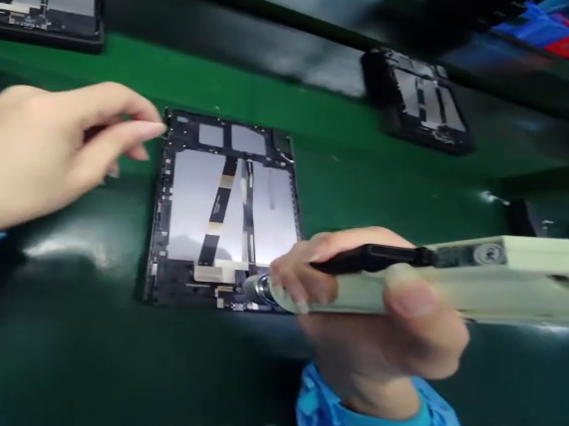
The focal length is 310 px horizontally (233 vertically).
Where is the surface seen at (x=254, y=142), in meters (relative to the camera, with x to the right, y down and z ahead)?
(-0.028, -0.100, 0.349)

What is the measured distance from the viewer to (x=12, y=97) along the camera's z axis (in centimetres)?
9.5

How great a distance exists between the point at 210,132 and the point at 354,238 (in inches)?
7.96

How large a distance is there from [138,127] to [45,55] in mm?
281

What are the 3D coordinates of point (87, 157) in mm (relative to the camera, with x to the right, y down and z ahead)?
(-87, -32, 125)

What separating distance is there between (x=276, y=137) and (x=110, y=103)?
0.266 meters

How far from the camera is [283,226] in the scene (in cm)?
33.6

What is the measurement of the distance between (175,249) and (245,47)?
0.459 metres

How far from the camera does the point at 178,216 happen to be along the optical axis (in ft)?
0.871

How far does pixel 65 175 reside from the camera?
4.50 inches

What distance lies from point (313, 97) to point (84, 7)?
35.1 cm

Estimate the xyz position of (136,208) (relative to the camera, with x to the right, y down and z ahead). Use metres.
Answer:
(-0.131, -0.001, 0.274)

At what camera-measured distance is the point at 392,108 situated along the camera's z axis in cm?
56.2

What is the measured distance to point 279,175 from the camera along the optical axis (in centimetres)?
35.8

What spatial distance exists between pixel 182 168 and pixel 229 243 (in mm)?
99

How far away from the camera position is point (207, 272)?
0.271 metres

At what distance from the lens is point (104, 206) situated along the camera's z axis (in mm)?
259

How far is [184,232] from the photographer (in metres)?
0.265
